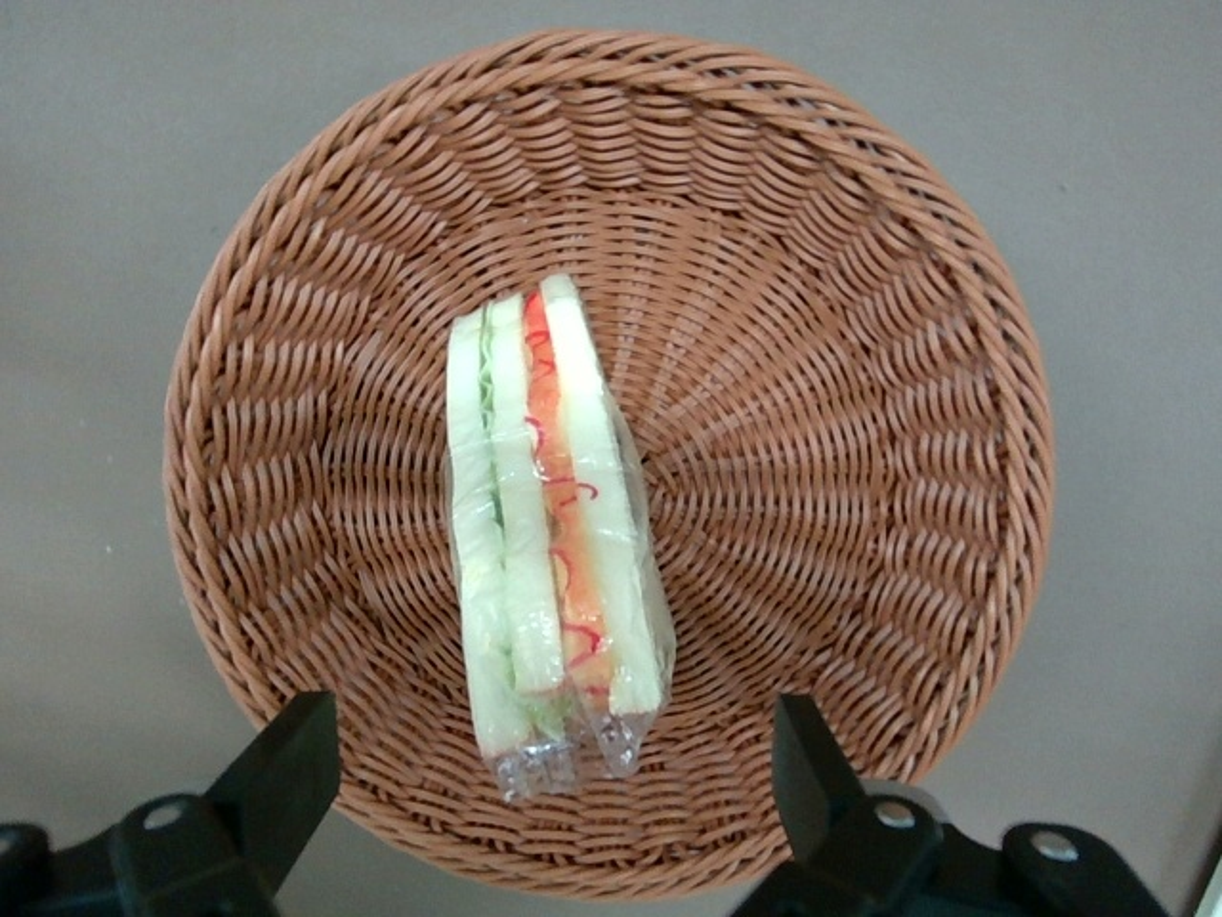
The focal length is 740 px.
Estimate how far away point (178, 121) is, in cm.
27.4
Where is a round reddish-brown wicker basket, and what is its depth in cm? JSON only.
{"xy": [841, 421], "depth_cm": 27.7}
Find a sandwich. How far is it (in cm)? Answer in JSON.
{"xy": [550, 535], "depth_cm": 19.8}
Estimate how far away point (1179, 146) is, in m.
0.270
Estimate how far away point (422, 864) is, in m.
0.330
